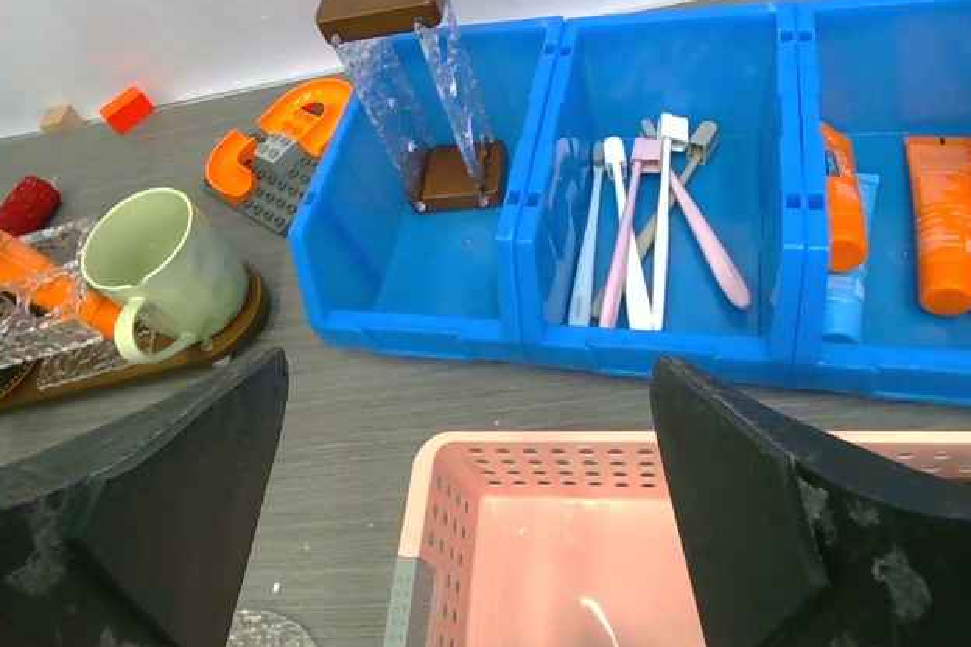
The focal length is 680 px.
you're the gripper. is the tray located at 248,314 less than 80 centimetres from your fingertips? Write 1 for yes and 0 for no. 1
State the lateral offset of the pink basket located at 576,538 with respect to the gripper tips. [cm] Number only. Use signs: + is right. 6.1
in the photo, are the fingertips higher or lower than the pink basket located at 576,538 higher
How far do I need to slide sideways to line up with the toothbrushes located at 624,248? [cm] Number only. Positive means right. 10.4
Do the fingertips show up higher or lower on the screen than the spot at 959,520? higher
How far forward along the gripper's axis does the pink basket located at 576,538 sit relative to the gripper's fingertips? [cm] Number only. 5.6
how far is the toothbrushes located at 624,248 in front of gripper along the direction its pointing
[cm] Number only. 23.5
